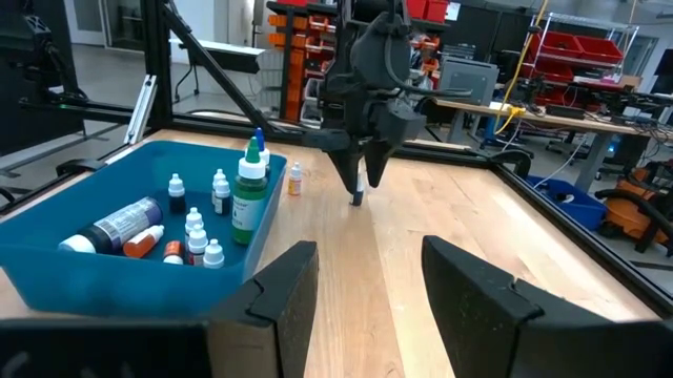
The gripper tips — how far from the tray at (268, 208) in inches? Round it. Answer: About 10 inches
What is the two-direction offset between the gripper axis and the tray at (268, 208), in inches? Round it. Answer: 3 inches left / 3 inches down
